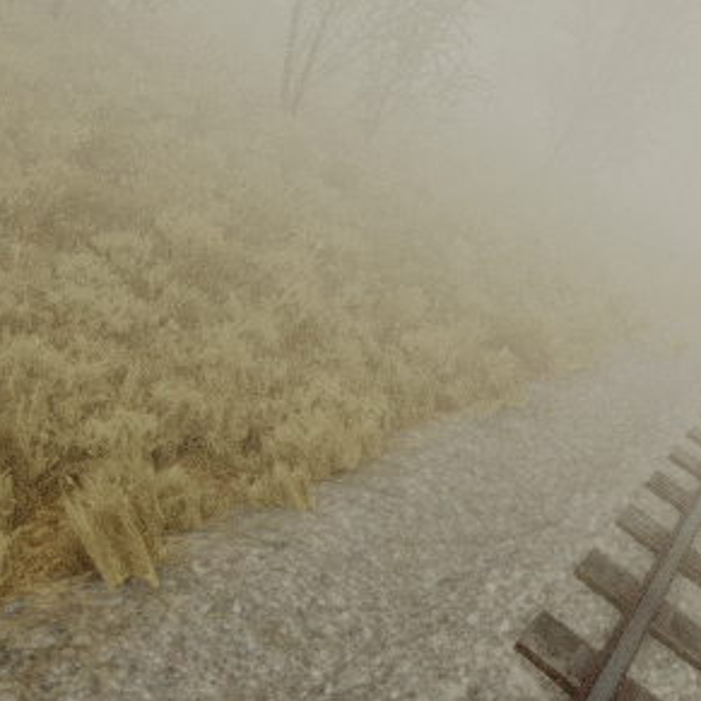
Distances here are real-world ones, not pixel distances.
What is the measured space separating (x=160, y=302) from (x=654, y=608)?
4.40m

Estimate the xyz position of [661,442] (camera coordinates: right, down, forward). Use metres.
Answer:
(3.20, 0.95, 7.47)

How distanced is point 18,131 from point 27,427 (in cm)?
474

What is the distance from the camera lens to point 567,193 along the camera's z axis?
24.4 m

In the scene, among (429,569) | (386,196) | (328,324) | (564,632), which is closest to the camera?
(564,632)

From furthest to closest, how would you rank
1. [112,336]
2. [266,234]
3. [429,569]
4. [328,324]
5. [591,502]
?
[266,234] → [328,324] → [112,336] → [591,502] → [429,569]

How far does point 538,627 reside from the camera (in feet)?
13.4

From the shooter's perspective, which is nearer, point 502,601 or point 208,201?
point 502,601

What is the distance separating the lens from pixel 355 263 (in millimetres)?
9511

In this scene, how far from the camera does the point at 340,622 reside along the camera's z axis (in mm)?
3904

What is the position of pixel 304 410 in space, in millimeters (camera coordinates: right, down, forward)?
(-280, 430, 5633)

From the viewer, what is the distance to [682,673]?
427cm

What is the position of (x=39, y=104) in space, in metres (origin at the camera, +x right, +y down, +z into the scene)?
(-3.12, -2.57, 9.01)

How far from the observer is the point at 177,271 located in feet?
25.2

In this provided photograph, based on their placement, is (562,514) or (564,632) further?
(562,514)

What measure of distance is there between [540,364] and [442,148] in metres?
12.4

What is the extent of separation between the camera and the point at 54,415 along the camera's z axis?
4.98 meters

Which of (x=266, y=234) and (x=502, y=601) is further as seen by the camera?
(x=266, y=234)

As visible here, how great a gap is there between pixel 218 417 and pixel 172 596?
173 cm

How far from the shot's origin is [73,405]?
4861mm

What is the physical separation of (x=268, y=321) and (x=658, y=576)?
12.1 ft

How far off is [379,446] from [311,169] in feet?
25.1

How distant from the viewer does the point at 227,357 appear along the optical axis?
555 centimetres
